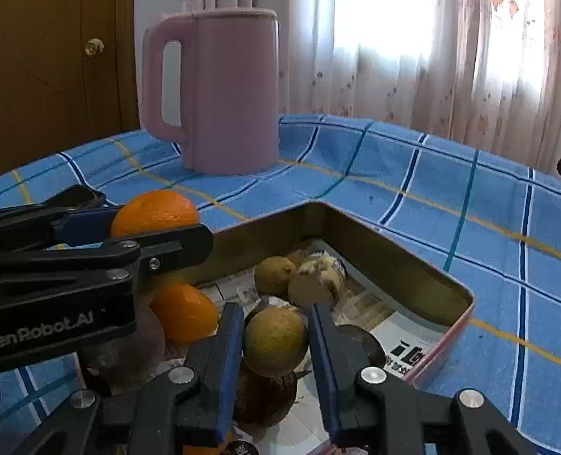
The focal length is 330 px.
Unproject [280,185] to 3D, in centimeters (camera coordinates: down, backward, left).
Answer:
(-4.9, -38.5, 0.0)

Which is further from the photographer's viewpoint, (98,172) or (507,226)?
(98,172)

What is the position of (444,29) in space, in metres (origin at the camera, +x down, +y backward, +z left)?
(-0.808, -1.043, -0.678)

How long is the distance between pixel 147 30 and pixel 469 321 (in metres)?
0.426

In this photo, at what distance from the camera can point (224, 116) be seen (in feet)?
1.257

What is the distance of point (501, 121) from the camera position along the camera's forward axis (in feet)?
4.765

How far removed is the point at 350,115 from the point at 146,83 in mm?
946

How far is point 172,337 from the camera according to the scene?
0.177 meters

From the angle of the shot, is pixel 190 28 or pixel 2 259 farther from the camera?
pixel 190 28

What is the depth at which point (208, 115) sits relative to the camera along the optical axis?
0.381 meters

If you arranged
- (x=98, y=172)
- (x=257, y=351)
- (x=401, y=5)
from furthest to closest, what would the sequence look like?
1. (x=401, y=5)
2. (x=98, y=172)
3. (x=257, y=351)

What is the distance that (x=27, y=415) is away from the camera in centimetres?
12.0

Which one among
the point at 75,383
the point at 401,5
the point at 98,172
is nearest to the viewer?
the point at 75,383

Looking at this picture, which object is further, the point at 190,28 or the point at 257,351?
the point at 190,28

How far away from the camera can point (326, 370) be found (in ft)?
0.270

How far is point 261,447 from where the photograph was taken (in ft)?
0.436

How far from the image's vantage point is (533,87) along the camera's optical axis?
1395 millimetres

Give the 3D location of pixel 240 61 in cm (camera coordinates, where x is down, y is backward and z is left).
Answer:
(-19.8, -35.4, 4.7)

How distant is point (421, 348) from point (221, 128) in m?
0.329

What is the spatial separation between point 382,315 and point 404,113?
1.213 m

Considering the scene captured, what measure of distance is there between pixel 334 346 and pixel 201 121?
0.357 metres

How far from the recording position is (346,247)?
9.89 inches

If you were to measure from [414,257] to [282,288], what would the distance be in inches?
3.48
